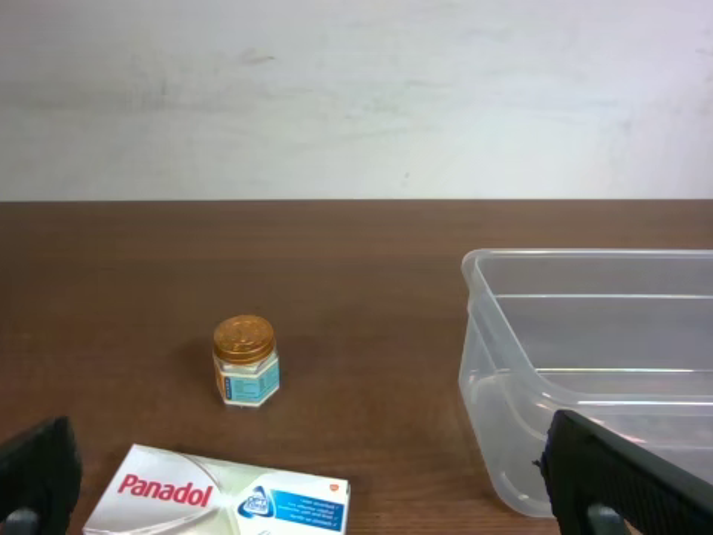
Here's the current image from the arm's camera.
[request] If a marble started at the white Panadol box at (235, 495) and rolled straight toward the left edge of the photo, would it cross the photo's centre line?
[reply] no
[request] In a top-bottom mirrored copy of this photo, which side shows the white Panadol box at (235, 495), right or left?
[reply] left
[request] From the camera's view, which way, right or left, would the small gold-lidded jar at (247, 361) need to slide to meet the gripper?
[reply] right
